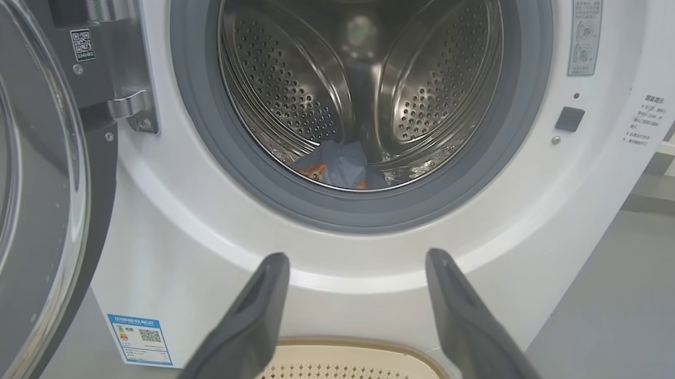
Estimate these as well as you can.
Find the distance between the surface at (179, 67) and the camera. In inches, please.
12.2 in
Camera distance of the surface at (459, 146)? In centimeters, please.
39.1 cm
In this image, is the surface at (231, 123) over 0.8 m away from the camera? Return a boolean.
false
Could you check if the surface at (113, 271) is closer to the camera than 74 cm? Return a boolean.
true
